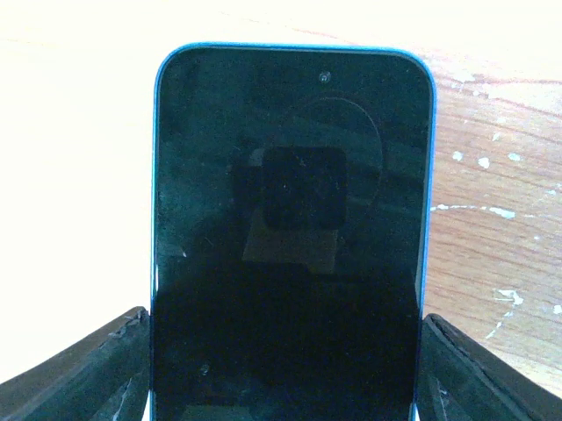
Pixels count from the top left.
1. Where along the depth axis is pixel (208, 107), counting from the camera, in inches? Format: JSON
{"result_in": 3}
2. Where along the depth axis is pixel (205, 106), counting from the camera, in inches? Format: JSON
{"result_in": 3}
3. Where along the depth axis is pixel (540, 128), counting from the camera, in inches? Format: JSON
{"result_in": 6}
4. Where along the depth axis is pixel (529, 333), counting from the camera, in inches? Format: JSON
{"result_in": 6}
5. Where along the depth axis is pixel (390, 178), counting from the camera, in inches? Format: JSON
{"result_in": 3}
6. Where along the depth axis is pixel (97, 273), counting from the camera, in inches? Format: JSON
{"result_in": 7}
